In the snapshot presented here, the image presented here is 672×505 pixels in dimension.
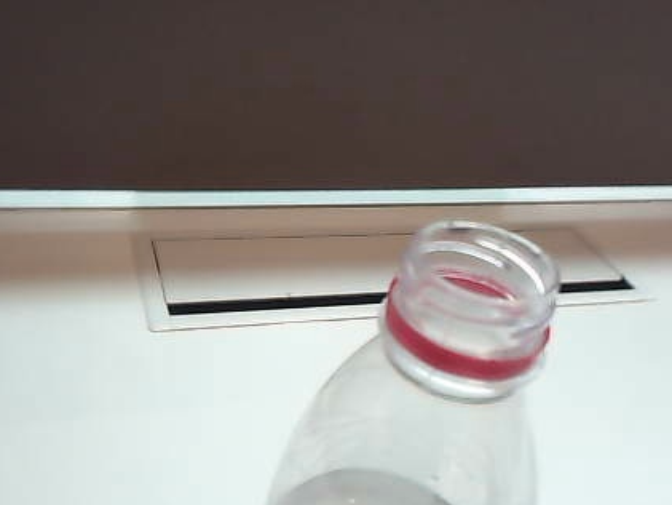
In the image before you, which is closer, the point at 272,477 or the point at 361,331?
the point at 272,477

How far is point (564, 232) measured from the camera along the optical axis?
0.662m

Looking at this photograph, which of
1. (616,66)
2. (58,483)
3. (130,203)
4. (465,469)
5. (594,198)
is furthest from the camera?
(594,198)

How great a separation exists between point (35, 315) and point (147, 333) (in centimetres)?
7.0

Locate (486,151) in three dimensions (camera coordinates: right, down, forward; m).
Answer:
(0.129, -0.087, 0.637)

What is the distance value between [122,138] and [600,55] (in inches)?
15.19

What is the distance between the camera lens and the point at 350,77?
1.813 ft

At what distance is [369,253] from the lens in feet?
1.891

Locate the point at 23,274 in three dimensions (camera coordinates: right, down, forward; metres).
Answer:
(-0.209, 0.014, 0.477)

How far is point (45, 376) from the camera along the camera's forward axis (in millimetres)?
402

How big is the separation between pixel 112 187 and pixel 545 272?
0.342 m

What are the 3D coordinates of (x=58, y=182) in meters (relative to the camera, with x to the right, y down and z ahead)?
(-0.206, -0.052, 0.534)

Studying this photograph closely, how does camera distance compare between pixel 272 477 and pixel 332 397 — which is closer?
pixel 272 477

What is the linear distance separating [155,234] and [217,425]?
20.3 centimetres

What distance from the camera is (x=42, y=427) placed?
0.369 m

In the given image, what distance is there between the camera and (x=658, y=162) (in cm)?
70.6

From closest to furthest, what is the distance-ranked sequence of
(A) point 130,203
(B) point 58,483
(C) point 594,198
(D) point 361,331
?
(B) point 58,483, (D) point 361,331, (A) point 130,203, (C) point 594,198

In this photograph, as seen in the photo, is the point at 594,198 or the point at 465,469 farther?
the point at 594,198

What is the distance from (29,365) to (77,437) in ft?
0.213

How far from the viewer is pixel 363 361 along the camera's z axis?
0.460 meters

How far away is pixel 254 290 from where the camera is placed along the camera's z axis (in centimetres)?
50.7

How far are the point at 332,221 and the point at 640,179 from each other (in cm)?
31.4

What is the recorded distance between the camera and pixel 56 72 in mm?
484
